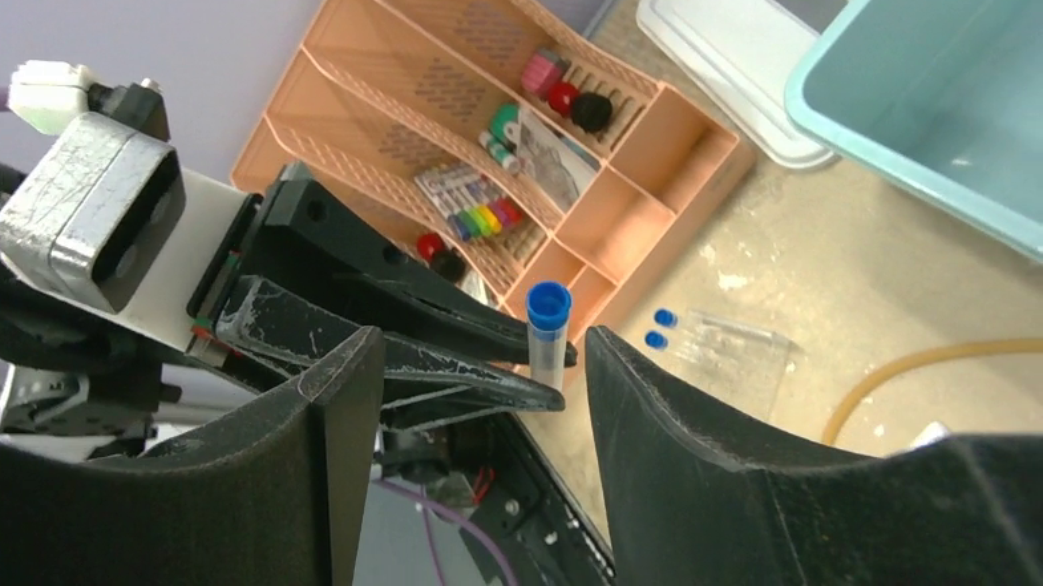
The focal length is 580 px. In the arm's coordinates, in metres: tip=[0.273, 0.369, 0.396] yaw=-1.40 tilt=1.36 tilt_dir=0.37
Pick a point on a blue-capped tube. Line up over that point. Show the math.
Blue-capped tube: at (548, 296)
Spot straight below the gripper: (849, 445)
Gap right in the image ≈ 0.001 m
Gap up in the image ≈ 0.018 m
Image right, in the arm's axes = (cos(yaw), sin(yaw)) = (cos(-1.40), sin(-1.40)) = (0.170, -0.985)
Image up, in the arm's axes = (-sin(yaw), cos(yaw)) = (0.985, 0.170)
Move = gap right · image right + gap up · image up = 0.001 · (0.170, -0.985) + 0.018 · (0.985, 0.170) = (0.018, 0.002) m
New position = tip + move = (0.273, 0.369) + (0.018, 0.002) = (0.291, 0.371) m
Distance to move = √(0.018² + 0.002²) = 0.018 m
Lined up before moving (within 0.02 m)? 0.018 < 0.02, so yes
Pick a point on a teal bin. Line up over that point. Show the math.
Teal bin: at (916, 81)
Spot straight below the gripper: (849, 445)
Gap right in the image ≈ 0.103 m
Gap up in the image ≈ 0.222 m
Image right, in the arm's axes = (cos(yaw), sin(yaw)) = (cos(-1.40), sin(-1.40)) = (0.170, -0.985)
Image up, in the arm's axes = (-sin(yaw), cos(yaw)) = (0.985, 0.170)
Move = gap right · image right + gap up · image up = 0.103 · (0.170, -0.985) + 0.222 · (0.985, 0.170) = (0.236, -0.064) m
New position = tip + move = (0.273, 0.369) + (0.236, -0.064) = (0.509, 0.305) m
Distance to move = √(0.236² + (-0.064)²) = 0.245 m
Lined up before moving (within 0.02 m)? 0.245 ≥ 0.02, so no
